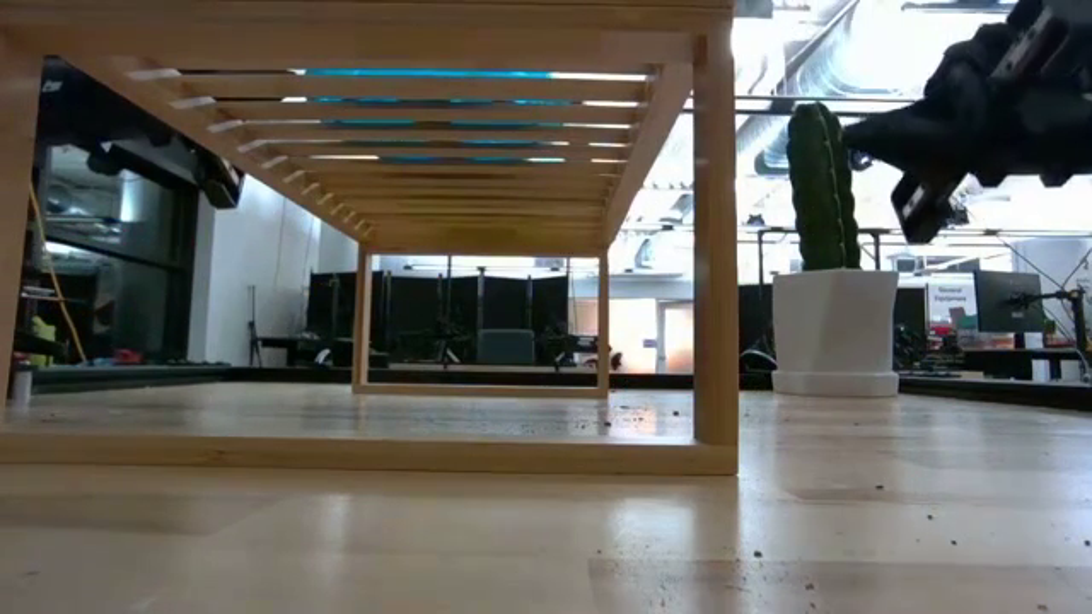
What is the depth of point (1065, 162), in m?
0.37
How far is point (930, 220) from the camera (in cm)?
41.8
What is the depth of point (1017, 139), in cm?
35.5
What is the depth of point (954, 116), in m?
0.37
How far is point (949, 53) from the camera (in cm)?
41.4
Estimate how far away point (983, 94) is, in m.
0.35
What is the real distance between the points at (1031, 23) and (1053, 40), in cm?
5.3
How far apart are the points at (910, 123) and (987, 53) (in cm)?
8.7
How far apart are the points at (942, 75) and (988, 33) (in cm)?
4.0
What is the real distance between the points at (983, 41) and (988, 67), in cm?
2.2
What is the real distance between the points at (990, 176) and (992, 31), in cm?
10.2
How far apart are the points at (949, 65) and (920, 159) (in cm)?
9.8
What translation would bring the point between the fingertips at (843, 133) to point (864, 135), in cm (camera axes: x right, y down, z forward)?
0.8, 0.4, -1.1
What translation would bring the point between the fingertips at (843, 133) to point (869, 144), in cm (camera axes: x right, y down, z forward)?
1.4, 0.9, -0.7
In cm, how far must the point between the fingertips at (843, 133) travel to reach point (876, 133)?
2.1
